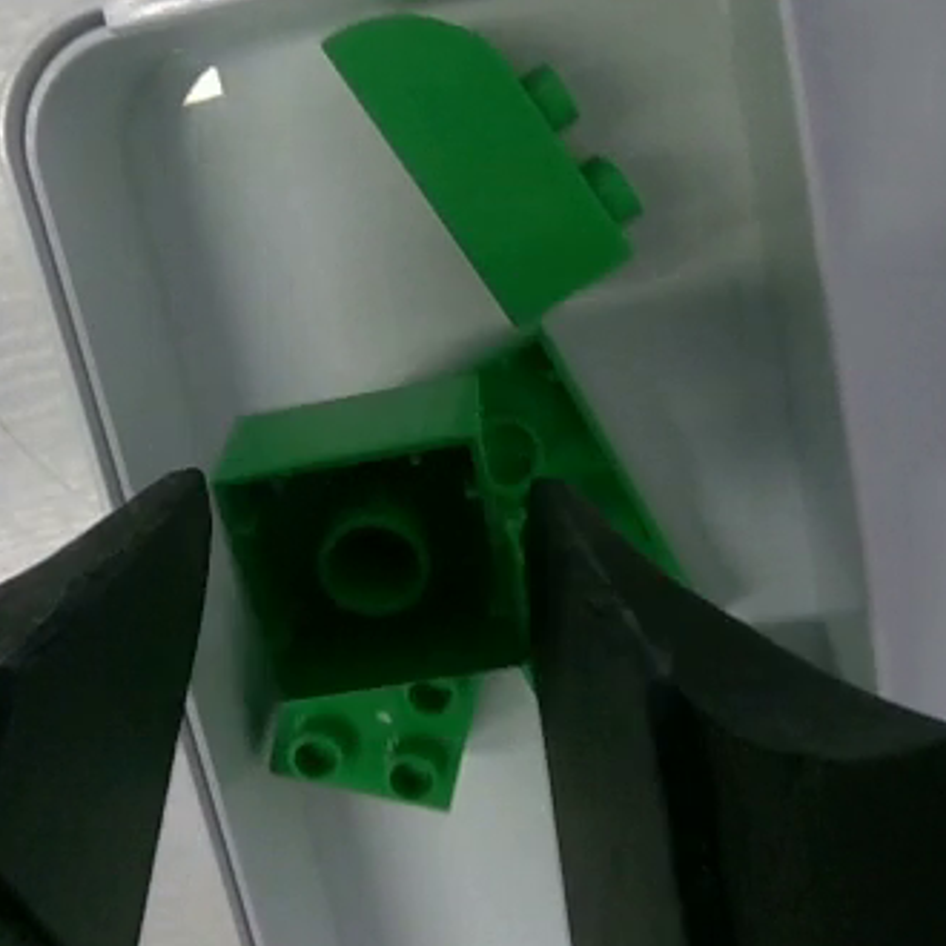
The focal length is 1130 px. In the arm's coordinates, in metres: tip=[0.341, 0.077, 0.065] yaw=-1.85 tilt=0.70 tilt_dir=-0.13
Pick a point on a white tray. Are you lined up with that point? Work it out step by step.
White tray: at (944, 342)
Where the gripper would land if lowered straight down: (373, 486)
Offset right in the picture ≈ 0.087 m
Offset up in the picture ≈ 0.016 m
Picture right, in the arm's axes = (cos(yaw), sin(yaw)) = (cos(-1.85), sin(-1.85)) = (-0.276, -0.961)
Picture up, in the arm's axes = (-sin(yaw), cos(yaw)) = (0.961, -0.276)
Move = offset right * picture right + offset up * picture up = 0.087 * (-0.276, -0.961) + 0.016 * (0.961, -0.276) = (-0.009, -0.088) m
Target = tip + move = (0.341, 0.077) + (-0.009, -0.088) = (0.332, -0.011) m
Length of the move = sqrt((-0.009)^2 + (-0.088)^2) = 0.088 m
Lined up (within 0.02 m)? 0.088 >= 0.02, so no
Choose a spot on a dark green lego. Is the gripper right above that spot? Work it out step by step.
Dark green lego: at (537, 213)
Where the gripper would land if lowered straight down: (373, 486)
Offset right in the picture ≈ 0.022 m
Offset up in the picture ≈ 0.037 m
Picture right, in the arm's axes = (cos(yaw), sin(yaw)) = (cos(-1.85), sin(-1.85)) = (-0.276, -0.961)
Picture up, in the arm's axes = (-sin(yaw), cos(yaw)) = (0.961, -0.276)
Move = offset right * picture right + offset up * picture up = 0.022 * (-0.276, -0.961) + 0.037 * (0.961, -0.276) = (0.029, -0.031) m
Target = tip + move = (0.341, 0.077) + (0.029, -0.031) = (0.370, 0.046) m
Length of the move = sqrt(0.029^2 + (-0.031)^2) = 0.042 m
Lined up (within 0.02 m)? 0.042 >= 0.02, so no
